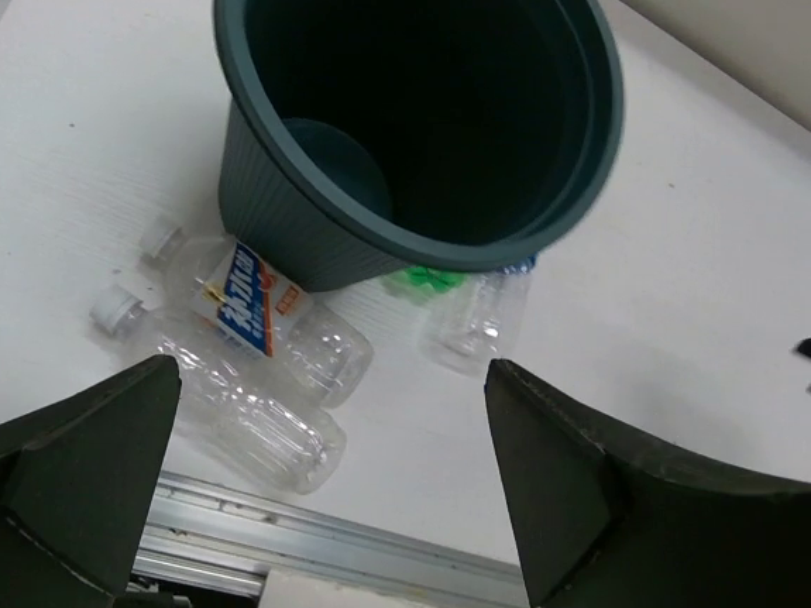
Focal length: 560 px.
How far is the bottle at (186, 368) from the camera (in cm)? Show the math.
Real size: about 21.2 cm
Edges: (96, 301), (329, 475)
Apparent size = sqrt((329 - 96)^2 + (475 - 301)^2) = 291 px
Distance from the camera = focal length * real size / apparent size = 560 * 21.2 / 291 = 40.8 cm
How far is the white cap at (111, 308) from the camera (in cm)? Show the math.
Real size: about 3.0 cm
Edges: (98, 323), (127, 290)
Apparent size = sqrt((127 - 98)^2 + (323 - 290)^2) = 44 px
Distance from the camera = focal length * real size / apparent size = 560 * 3.0 / 44 = 38.2 cm
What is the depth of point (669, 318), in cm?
64.4
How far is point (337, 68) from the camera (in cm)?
43.9
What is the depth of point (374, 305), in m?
0.511
